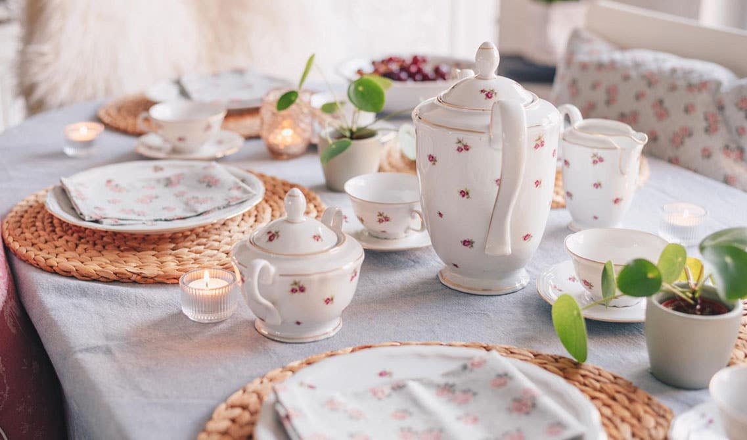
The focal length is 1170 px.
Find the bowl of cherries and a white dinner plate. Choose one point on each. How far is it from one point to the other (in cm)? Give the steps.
Bowl of cherries: pixel (408, 75), depth ≈ 173.7 cm
White dinner plate: pixel (203, 219), depth ≈ 131.5 cm
Gap in the image plane ≈ 32.3 cm
Depth gap = 173.7 − 131.5 = 42.2 cm
Straight-line distance = √(gap in the image plane² + depth gap²) = √(32.3² + 42.2²) = 53.1 cm
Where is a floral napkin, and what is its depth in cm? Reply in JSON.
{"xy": [154, 191], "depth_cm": 140.3}
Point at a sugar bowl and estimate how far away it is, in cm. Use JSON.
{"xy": [298, 273], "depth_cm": 106.7}
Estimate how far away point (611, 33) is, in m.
1.966
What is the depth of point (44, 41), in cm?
229.1
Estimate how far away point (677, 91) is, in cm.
165.2
